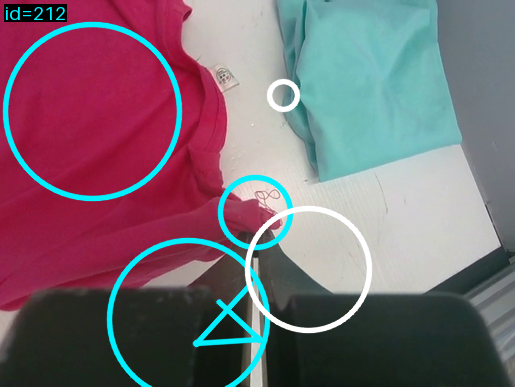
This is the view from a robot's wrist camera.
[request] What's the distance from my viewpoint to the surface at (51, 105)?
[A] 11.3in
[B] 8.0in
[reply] A
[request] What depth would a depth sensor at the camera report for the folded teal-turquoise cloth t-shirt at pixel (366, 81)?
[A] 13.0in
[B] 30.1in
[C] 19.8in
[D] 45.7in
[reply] A
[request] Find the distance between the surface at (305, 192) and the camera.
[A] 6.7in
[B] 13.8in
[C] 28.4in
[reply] B
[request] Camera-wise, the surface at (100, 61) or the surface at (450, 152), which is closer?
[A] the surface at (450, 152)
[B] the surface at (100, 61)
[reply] B
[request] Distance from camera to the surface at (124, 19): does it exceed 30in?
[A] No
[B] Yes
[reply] A
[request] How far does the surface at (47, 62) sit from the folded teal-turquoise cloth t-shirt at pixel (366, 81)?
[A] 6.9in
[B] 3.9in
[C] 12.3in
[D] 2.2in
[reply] C
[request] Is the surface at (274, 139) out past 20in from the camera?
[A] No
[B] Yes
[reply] A
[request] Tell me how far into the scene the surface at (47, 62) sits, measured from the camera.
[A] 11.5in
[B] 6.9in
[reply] A
